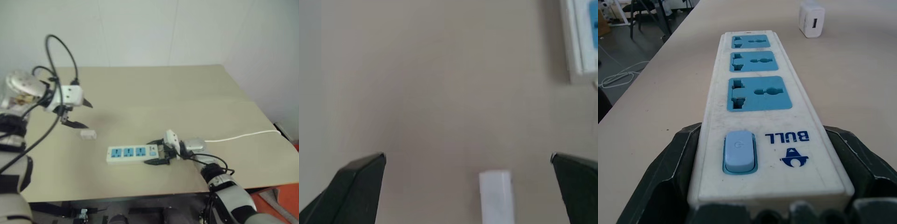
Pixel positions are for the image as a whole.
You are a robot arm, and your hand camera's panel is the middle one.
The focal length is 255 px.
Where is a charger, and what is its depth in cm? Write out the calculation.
Pixel: (497, 202)
Endpoints: (481, 213), (514, 210)
Apparent size = sqrt((514 - 481)^2 + (213 - 210)^2) = 33 px
Actual size: about 2.2 cm
Distance from the camera = focal length * actual size / apparent size = 255 * 2.2 / 33 = 17.0 cm
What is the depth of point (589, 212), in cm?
7.7
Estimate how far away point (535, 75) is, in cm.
19.8
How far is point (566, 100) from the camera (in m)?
0.190
